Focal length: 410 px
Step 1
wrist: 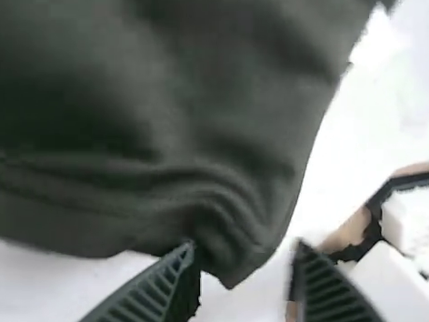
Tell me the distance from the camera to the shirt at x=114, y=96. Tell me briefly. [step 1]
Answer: Around 100 mm.
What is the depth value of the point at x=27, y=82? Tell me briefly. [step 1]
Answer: 91 mm.
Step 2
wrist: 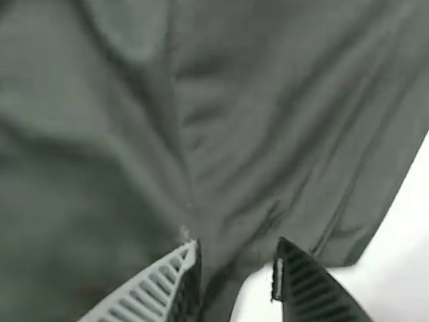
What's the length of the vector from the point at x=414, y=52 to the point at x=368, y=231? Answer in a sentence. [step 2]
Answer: It comes to 72 mm.
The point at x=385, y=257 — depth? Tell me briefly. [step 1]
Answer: About 180 mm.
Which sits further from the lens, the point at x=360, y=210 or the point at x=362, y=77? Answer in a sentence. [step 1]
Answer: It's the point at x=360, y=210.
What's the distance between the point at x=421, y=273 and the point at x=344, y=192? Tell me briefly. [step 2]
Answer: Roughly 52 mm.
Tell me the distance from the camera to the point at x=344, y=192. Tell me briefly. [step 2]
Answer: Depth: 158 mm.
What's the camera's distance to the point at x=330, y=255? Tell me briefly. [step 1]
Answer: About 215 mm.
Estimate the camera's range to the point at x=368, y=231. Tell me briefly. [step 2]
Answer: 168 mm, roughly.
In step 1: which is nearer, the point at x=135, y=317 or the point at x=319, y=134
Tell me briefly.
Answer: Looks like the point at x=135, y=317.
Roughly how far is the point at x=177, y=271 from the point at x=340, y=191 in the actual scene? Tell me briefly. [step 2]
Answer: Around 76 mm, point to point.
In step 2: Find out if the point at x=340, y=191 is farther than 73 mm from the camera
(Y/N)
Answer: Y
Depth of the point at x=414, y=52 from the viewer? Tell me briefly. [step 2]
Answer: 156 mm or so.
